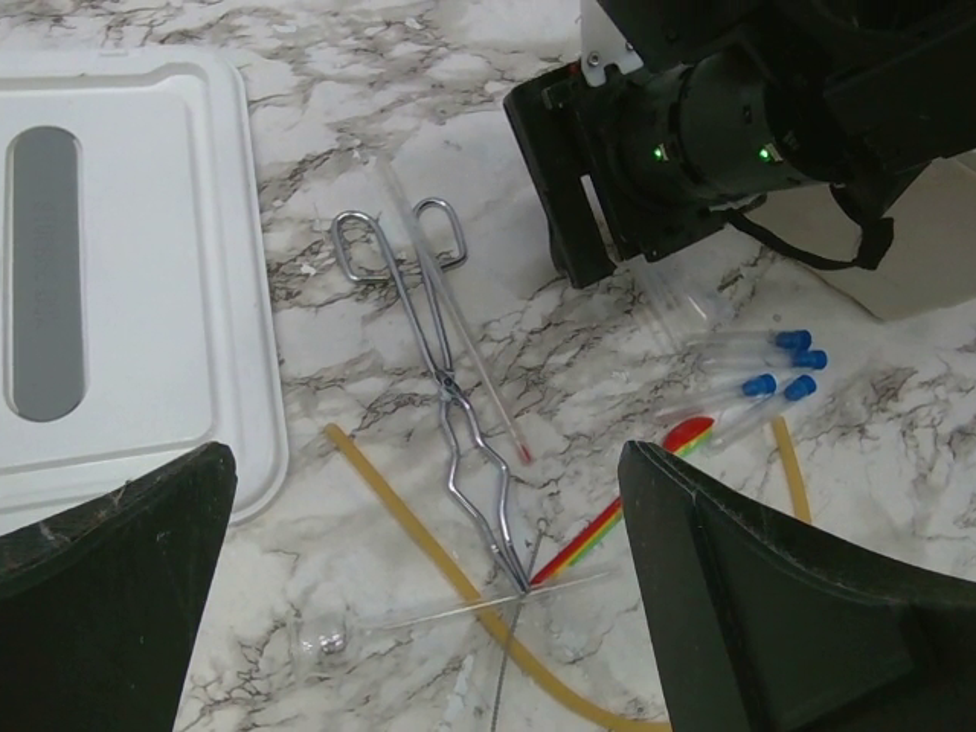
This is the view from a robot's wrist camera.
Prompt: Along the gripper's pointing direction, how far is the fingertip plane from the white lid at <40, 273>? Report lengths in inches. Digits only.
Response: 6.9

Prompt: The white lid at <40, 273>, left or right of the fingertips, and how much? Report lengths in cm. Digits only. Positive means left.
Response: 20.7

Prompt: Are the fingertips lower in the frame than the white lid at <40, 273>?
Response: yes

